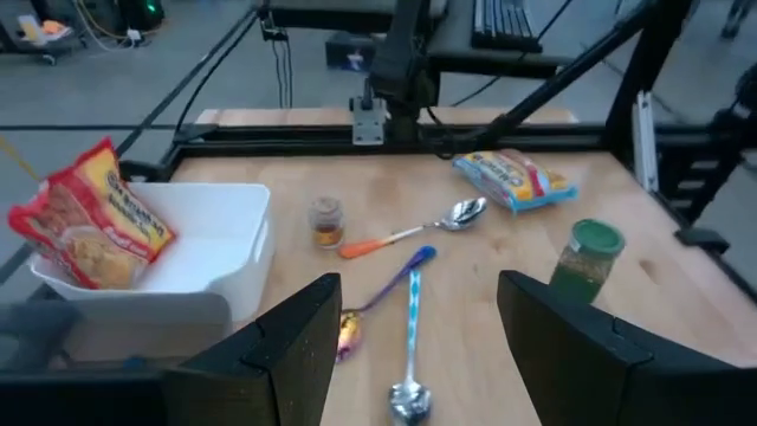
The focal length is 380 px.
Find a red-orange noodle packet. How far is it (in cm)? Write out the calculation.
Location: (96, 219)
Edges: (49, 260), (137, 200)
Apparent size = sqrt((137 - 49)**2 + (260 - 200)**2) = 107 px
Physical size ~ 9.8 cm
Distance from the camera = focal length * physical size / apparent size = 380 * 9.8 / 107 = 34.8 cm
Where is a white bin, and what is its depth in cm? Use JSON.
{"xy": [225, 256], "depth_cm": 45.6}
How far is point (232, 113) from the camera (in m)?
0.741
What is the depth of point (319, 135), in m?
0.657
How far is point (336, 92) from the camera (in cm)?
279.4
